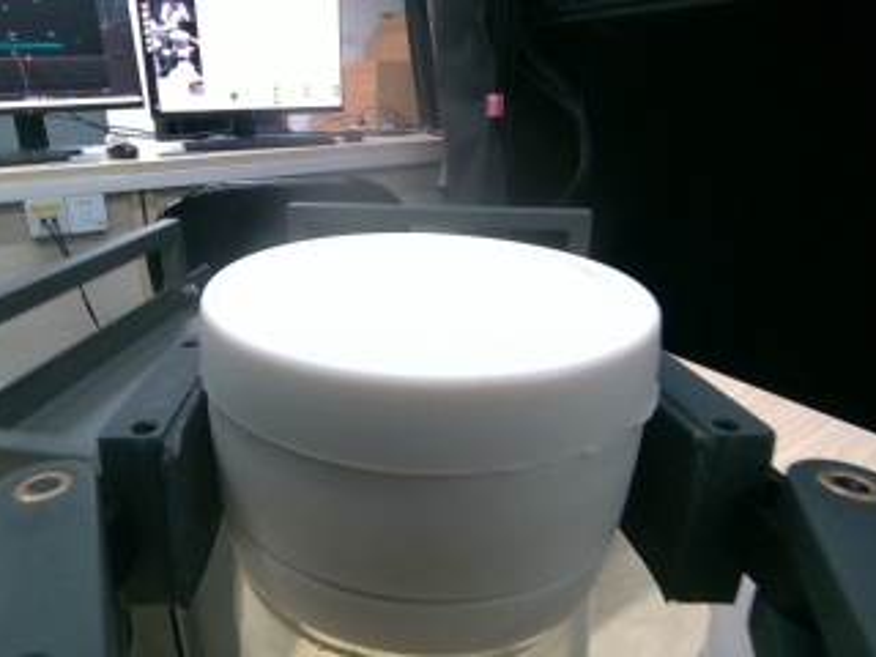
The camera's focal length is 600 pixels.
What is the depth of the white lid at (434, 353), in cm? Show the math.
True size: about 5.4 cm
Opposite edges: (203, 353), (658, 353)
Size in the image = 658 - 203 = 455 px
Distance = focal length * true size / size in the image = 600 * 5.4 / 455 = 7.1 cm
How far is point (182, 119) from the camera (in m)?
1.754
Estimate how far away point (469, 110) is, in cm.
153.0
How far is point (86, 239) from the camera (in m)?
1.446
